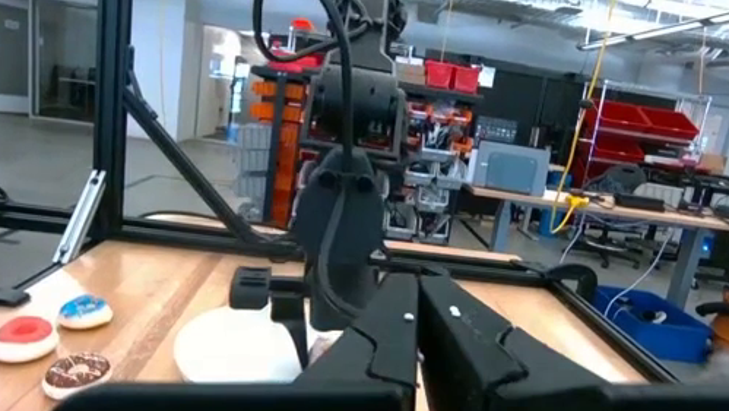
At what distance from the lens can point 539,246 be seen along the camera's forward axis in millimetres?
3483

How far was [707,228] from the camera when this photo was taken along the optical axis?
2.359m

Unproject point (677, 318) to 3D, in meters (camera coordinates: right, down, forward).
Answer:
(1.642, 0.591, 2.438)

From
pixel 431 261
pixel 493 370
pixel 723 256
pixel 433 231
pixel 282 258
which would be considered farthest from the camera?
pixel 723 256

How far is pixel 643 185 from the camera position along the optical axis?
281.2 centimetres

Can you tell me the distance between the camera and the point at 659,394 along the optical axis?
0.033 metres

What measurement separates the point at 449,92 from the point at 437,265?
171.1 centimetres

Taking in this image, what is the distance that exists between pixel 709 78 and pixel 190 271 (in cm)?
578.2

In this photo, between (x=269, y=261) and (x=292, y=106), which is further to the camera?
(x=292, y=106)

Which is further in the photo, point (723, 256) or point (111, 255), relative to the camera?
point (723, 256)

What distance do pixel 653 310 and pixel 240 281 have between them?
2699mm

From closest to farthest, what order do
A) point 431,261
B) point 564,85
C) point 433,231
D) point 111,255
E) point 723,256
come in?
point 111,255 → point 431,261 → point 433,231 → point 723,256 → point 564,85

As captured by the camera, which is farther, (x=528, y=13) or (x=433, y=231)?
(x=528, y=13)

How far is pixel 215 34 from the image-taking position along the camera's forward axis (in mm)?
4758

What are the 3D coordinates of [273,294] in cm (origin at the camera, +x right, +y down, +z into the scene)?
(-7.9, 7.8, 41.4)

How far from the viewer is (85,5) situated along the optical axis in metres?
4.608

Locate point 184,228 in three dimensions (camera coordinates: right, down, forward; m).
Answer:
(-0.302, 0.039, 0.794)

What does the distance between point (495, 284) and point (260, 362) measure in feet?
1.475

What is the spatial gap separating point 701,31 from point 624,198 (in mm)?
3401

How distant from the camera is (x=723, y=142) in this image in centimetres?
481.1

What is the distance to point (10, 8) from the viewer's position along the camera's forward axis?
4488mm

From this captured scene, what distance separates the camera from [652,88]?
488.2 cm

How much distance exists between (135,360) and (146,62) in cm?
492.7
